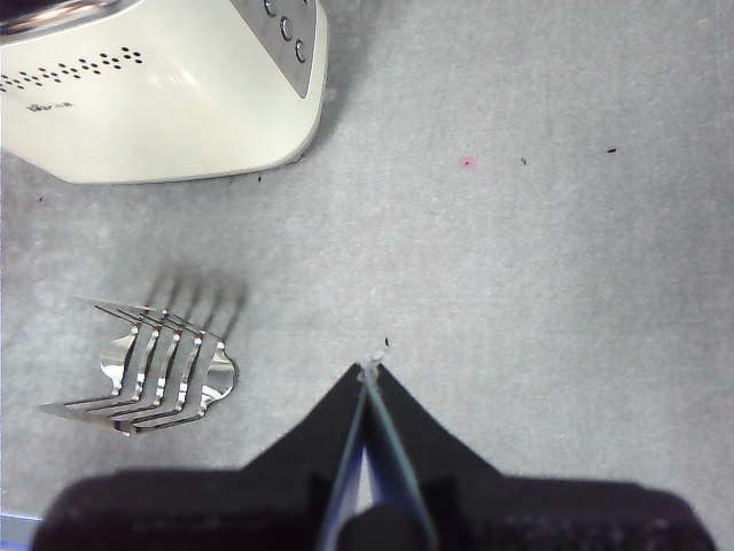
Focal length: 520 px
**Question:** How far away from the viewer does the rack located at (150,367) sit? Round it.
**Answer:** 37 centimeters.

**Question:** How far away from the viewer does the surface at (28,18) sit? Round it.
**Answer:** 24 centimeters.

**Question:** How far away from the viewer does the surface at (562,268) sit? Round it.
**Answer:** 32 centimeters.

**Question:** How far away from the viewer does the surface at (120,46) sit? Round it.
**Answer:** 25 centimeters.

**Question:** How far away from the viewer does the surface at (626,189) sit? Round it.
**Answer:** 32 centimeters.

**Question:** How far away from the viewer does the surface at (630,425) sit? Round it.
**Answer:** 28 centimeters.

